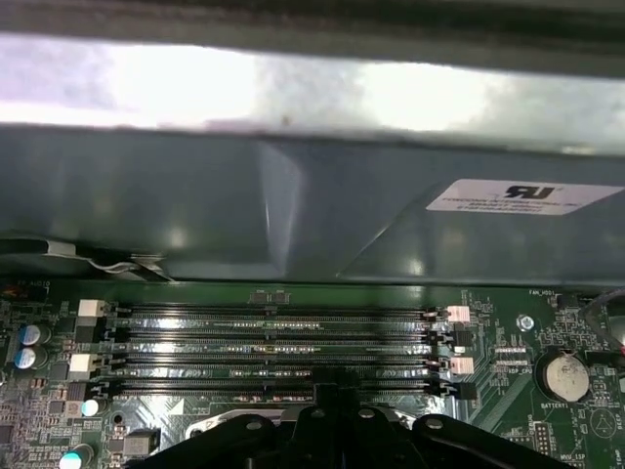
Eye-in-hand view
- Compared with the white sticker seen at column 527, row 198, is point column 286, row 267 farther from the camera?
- yes
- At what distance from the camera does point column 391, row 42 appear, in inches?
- 1.2 in
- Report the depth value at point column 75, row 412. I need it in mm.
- 155 mm
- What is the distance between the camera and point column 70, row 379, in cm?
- 14.5 cm
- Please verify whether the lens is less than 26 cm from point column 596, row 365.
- yes
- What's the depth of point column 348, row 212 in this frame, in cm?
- 8.1 cm
